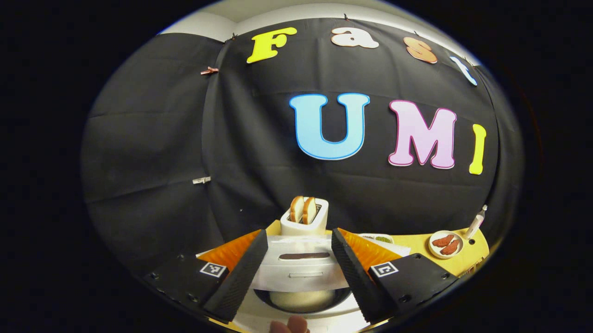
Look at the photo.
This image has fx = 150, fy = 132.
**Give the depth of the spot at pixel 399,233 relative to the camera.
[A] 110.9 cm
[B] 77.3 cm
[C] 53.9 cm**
[C]

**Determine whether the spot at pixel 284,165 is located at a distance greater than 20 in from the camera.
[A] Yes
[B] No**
[A]

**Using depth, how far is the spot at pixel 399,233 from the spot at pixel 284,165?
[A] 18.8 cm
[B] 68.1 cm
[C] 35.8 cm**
[B]

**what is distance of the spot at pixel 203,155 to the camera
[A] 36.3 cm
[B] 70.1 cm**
[B]

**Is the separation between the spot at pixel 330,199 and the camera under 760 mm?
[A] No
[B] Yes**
[B]

